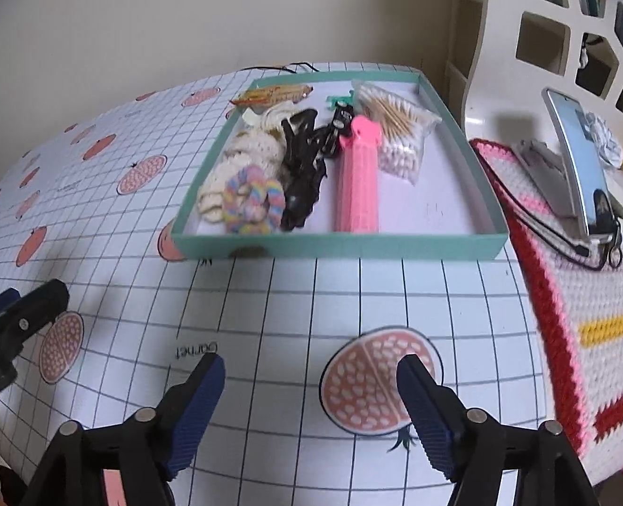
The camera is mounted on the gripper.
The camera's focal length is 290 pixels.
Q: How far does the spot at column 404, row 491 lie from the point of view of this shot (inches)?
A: ~3.9 in
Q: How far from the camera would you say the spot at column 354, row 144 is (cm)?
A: ~21.1 cm
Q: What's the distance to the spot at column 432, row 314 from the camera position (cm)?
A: ~15.6 cm
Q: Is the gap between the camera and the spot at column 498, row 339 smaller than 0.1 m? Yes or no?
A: No
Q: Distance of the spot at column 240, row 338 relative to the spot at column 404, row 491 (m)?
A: ~0.126 m
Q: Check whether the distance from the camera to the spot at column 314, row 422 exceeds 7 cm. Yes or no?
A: Yes
